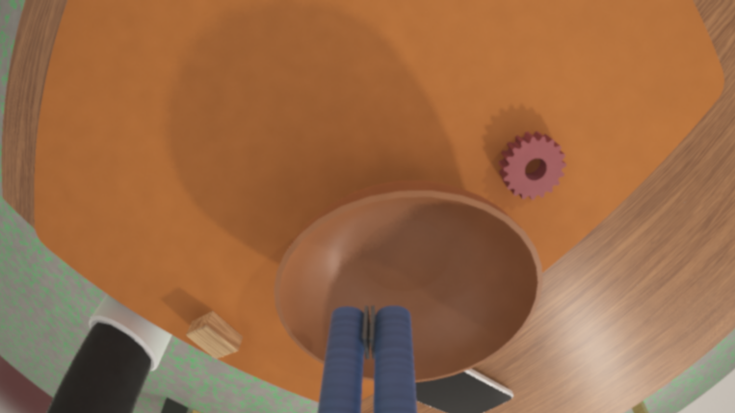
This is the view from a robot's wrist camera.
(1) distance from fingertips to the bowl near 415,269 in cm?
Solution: 10.5
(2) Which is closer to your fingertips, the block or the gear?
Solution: gear
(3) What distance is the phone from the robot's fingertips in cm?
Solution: 25.4
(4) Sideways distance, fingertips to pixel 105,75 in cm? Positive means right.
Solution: -16.9
